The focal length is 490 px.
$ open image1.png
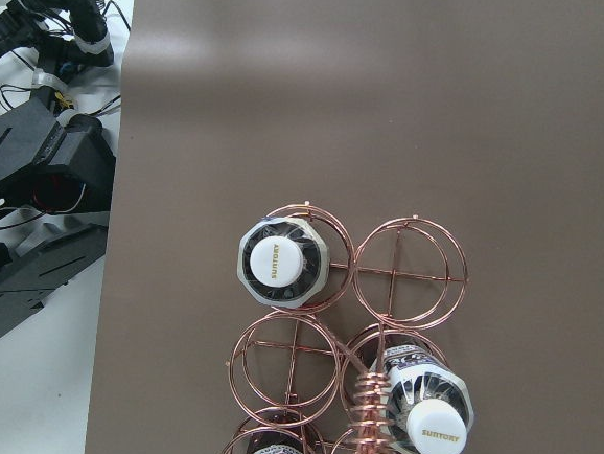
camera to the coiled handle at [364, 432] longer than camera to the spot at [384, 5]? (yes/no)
No.
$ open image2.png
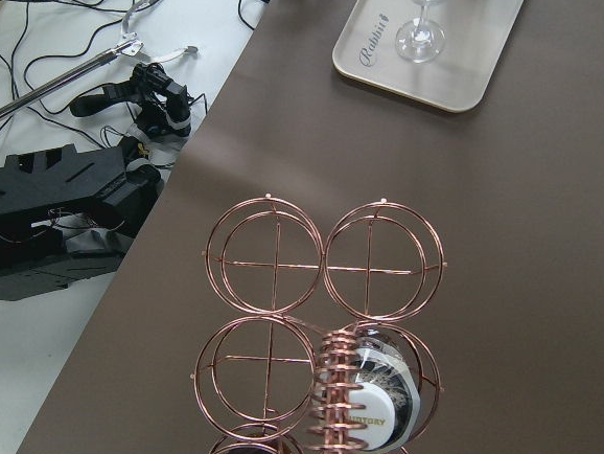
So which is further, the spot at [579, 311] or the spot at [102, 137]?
spot at [102, 137]
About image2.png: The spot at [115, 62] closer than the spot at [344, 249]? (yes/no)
No.
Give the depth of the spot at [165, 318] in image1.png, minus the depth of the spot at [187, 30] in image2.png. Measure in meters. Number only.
-0.400
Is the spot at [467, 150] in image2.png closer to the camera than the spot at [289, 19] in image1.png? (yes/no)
No.
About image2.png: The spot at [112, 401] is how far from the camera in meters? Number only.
0.643
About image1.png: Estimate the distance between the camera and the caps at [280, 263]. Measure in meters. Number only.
0.282
